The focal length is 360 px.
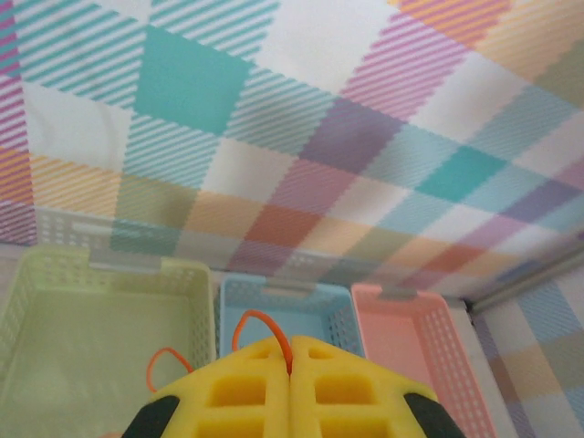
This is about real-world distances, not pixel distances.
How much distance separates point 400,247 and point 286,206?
0.237m

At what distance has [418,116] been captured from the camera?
1.230 ft

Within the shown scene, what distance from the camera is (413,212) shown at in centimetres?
52.0

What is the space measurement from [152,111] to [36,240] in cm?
27.7

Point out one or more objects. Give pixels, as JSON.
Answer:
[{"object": "single orange cable", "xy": [263, 316]}]

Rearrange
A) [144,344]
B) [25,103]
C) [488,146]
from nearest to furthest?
[25,103] < [488,146] < [144,344]

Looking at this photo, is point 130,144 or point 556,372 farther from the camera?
point 556,372

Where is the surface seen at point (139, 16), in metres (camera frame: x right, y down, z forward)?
(-0.111, -0.153, 0.267)

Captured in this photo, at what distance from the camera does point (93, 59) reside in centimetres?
28.9

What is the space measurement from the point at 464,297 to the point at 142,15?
0.833 meters

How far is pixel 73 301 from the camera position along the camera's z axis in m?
0.446

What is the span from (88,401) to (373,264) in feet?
1.521

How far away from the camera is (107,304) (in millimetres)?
462

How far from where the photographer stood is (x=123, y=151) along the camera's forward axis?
37.0 centimetres

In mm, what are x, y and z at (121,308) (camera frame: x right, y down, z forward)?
(-216, 116, 467)

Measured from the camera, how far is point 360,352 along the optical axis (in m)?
0.502

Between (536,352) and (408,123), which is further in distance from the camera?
(536,352)

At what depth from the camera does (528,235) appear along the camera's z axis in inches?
24.35
